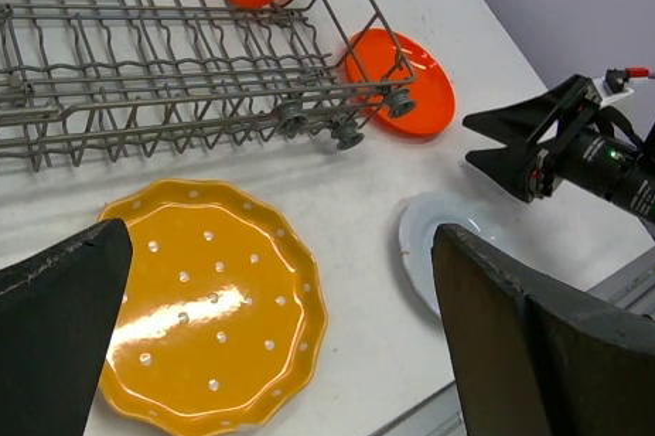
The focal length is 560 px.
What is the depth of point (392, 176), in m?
0.587
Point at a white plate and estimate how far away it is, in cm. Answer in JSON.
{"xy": [429, 210], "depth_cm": 56.3}
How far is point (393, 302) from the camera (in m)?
0.508
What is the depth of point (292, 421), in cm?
41.4
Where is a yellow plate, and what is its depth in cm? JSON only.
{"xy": [221, 322], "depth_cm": 41.9}
